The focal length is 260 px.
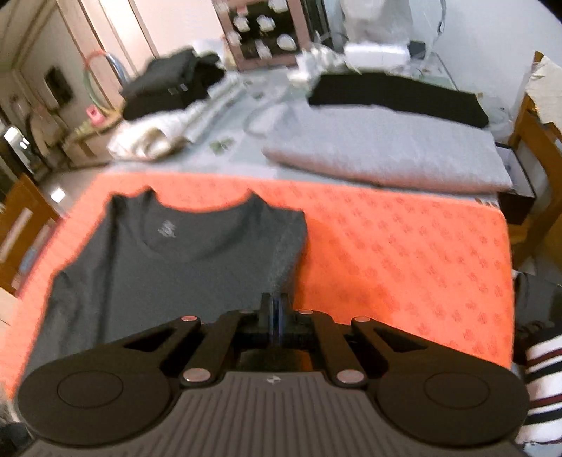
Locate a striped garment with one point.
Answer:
[541,380]

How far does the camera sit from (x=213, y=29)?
2.570 feet

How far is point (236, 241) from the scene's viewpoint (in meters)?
0.291

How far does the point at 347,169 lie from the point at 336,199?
0.037 meters

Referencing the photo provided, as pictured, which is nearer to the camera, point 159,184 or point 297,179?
point 297,179

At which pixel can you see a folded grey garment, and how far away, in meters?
(386, 155), 0.268 meters

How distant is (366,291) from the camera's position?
8.75 inches

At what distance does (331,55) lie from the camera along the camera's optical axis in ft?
1.545

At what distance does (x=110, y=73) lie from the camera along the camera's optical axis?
202.9 cm

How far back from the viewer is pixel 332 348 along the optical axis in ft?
0.227

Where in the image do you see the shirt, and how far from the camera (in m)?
(176, 264), 0.296 m

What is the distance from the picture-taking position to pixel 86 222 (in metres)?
0.431

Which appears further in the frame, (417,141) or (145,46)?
(145,46)

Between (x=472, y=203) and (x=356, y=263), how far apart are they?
0.165 meters

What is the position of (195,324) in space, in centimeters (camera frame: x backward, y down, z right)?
(-8.2, 3.0, -2.7)

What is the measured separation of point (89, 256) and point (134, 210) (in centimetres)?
10.7

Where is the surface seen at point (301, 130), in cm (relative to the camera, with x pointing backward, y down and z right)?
(-33.2, -14.5, 3.6)

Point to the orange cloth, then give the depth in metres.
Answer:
[404,253], 0.233 metres

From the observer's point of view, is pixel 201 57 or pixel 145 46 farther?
pixel 145 46

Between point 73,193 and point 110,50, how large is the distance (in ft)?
5.879

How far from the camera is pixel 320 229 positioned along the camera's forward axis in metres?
0.276
